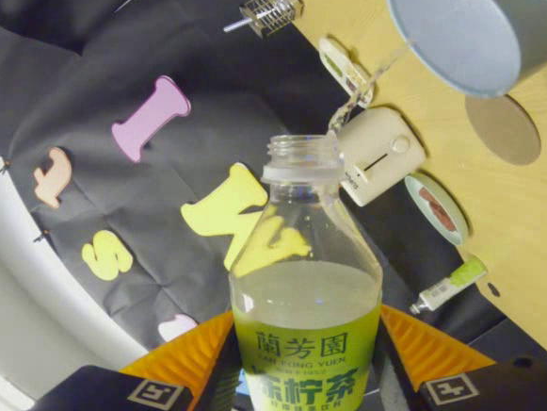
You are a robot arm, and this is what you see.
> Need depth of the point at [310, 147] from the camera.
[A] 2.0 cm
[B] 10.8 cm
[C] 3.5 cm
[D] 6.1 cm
B
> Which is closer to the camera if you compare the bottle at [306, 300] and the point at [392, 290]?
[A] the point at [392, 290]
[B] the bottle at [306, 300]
B
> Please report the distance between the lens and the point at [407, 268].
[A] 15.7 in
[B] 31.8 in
B
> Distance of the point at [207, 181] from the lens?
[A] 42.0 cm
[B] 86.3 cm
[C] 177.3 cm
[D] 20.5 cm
B
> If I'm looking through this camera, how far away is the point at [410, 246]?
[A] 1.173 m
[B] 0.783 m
B
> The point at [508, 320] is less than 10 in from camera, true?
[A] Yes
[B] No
B
